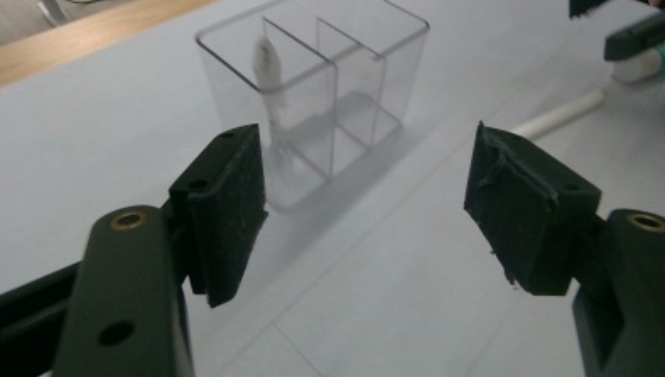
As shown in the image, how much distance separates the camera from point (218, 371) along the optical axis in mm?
185

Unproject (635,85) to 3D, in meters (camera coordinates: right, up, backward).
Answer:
(0.285, 0.097, -0.333)

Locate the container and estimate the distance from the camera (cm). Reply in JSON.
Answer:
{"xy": [314, 93], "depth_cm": 18.2}

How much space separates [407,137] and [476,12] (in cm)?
21.8

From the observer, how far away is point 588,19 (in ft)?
1.32

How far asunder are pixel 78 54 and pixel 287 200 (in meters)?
0.29

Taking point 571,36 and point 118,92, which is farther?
point 571,36

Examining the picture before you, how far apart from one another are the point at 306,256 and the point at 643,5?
50.6 centimetres

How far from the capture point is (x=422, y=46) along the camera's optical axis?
9.09 inches

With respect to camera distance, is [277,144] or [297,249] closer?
[277,144]

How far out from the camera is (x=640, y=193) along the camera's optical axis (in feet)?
0.85

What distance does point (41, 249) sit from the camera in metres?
0.22

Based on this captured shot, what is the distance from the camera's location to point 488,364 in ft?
0.62

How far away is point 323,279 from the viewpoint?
21.5 cm

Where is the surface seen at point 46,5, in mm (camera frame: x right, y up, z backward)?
(-1013, 646, -1317)

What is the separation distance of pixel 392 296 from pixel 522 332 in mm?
74

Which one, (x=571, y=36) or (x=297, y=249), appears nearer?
(x=297, y=249)

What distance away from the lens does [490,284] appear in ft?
0.71
